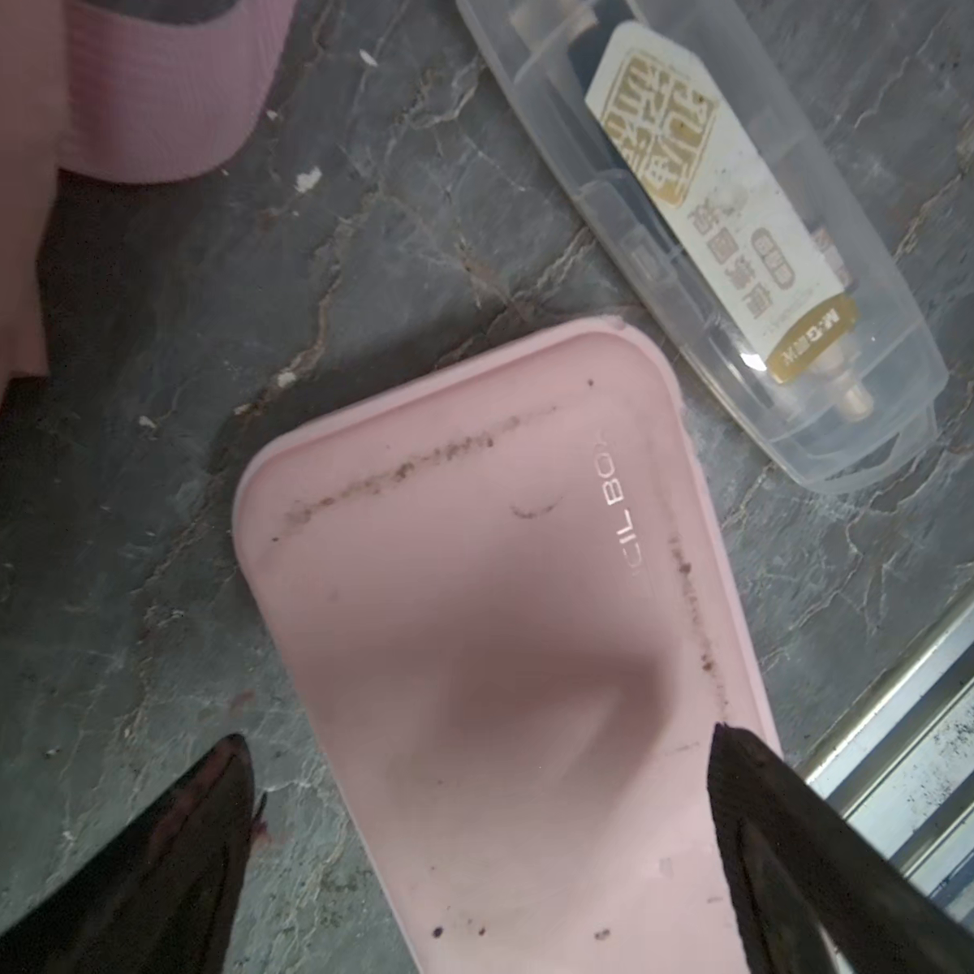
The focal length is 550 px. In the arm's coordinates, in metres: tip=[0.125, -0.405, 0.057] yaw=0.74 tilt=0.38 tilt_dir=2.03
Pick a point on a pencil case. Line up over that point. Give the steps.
Pencil case: at (471, 591)
Going straight down, the gripper lands at: (478, 721)
Error right in the picture: about -0.001 m
Error up in the picture: about 0.025 m
Picture right, in the arm's axes = (cos(yaw), sin(yaw)) = (cos(0.74), sin(0.74)) = (0.738, 0.674)
Picture up, in the arm's axes = (-sin(yaw), cos(yaw)) = (-0.674, 0.738)
Move = error right * picture right + error up * picture up = -0.001 * (0.738, 0.674) + 0.025 * (-0.674, 0.738) = (-0.018, 0.018) m
New position = tip + move = (0.125, -0.405) + (-0.018, 0.018) = (0.107, -0.387) m
Distance to move = sqrt((-0.018)^2 + 0.018^2) = 0.025 m
Lined up before the move (within 0.02 m)? 0.025 >= 0.02, so no
